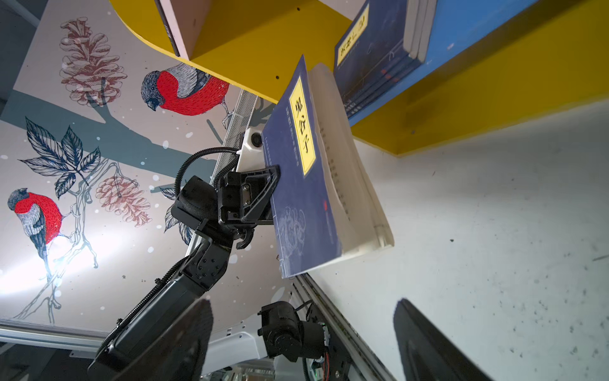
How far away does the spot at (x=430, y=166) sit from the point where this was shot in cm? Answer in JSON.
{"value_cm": 35.0}

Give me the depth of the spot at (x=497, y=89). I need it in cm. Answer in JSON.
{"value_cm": 27.1}

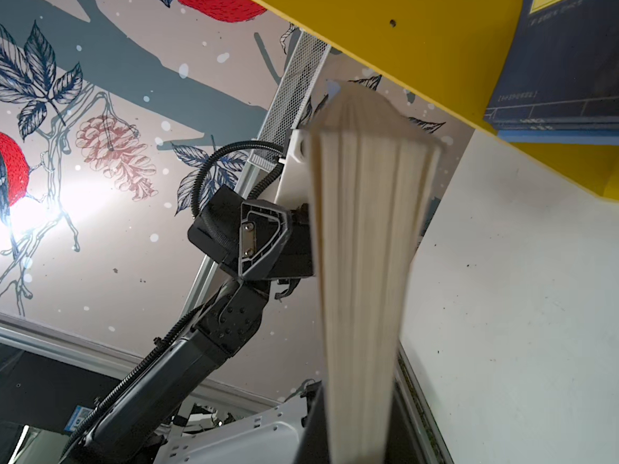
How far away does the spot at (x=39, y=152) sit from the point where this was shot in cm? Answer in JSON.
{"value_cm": 72.1}

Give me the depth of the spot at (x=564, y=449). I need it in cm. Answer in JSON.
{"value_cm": 29.7}

